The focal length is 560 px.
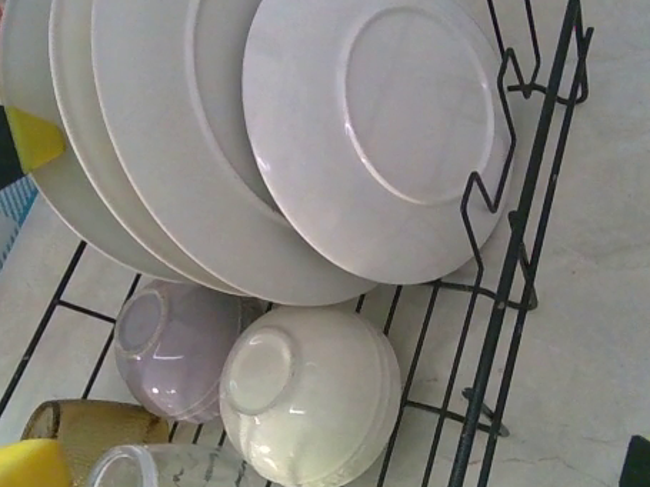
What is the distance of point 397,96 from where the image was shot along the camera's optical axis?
296 millimetres

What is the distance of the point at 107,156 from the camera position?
26.7 centimetres

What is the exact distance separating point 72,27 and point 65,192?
3.49 inches

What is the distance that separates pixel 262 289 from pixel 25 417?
15.94 inches

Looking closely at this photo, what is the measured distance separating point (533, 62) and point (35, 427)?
17.11 inches

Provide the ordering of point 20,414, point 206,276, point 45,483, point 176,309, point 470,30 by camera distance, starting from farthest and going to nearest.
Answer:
1. point 20,414
2. point 176,309
3. point 470,30
4. point 206,276
5. point 45,483

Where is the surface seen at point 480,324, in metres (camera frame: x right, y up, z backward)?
(0.096, -0.050, -0.344)

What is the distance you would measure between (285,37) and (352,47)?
0.112 feet

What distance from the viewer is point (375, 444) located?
1.017 ft

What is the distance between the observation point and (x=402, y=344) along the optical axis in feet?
1.20

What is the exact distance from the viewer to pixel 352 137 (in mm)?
284

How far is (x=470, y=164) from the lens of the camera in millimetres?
321

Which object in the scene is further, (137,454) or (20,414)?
(20,414)

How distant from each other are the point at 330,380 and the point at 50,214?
0.57 metres

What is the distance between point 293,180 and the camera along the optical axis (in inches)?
11.01

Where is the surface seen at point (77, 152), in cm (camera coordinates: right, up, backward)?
(-11.7, 4.3, -26.8)

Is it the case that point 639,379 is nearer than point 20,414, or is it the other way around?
point 639,379

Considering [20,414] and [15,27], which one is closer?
[15,27]

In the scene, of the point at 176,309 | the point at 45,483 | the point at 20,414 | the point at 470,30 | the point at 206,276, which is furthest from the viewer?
the point at 20,414

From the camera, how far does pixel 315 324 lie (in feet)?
1.03

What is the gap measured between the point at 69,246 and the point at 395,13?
1.689 feet

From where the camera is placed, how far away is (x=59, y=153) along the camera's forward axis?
0.984 feet

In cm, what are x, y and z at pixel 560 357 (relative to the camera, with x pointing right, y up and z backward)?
(13.3, -6.4, -31.1)
